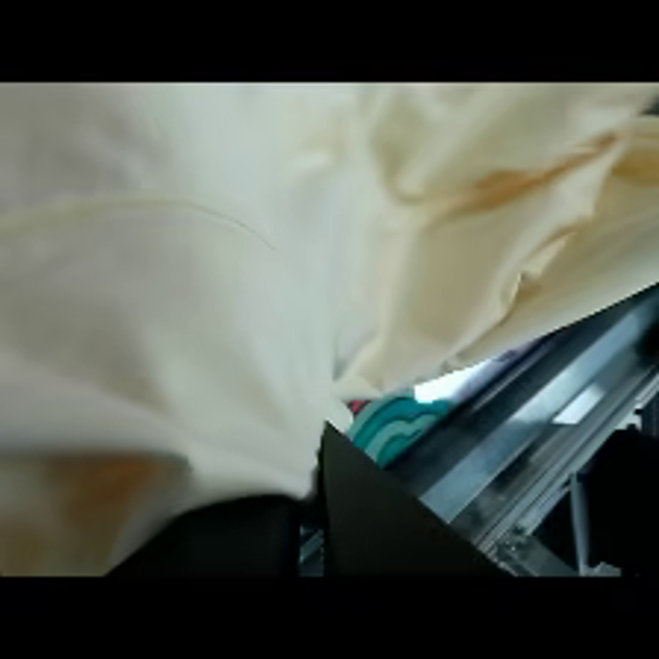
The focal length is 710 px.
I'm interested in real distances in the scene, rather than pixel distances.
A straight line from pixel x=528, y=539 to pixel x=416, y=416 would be 0.18 m long.
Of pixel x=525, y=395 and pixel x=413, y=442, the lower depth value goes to pixel x=413, y=442.
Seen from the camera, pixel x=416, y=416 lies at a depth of 0.54 m.
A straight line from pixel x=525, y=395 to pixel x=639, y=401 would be 0.21 m long.
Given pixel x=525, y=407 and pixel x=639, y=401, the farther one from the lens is pixel x=639, y=401.
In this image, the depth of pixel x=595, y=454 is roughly 0.71 m.
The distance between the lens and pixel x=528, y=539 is 0.63 m.
